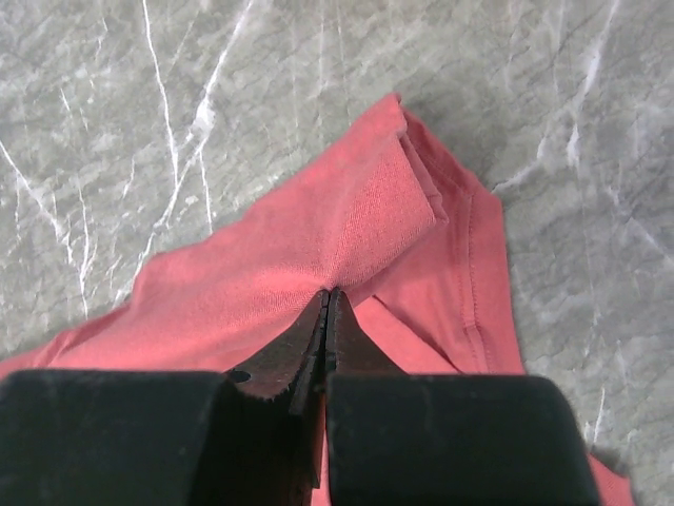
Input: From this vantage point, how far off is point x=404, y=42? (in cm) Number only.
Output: 23.1
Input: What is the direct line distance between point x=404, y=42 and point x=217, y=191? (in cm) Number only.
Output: 14.4
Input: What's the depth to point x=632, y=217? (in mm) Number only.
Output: 216
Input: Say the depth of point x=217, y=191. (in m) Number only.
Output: 0.265
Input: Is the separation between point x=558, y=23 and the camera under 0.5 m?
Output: yes
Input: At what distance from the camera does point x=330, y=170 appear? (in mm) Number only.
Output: 234
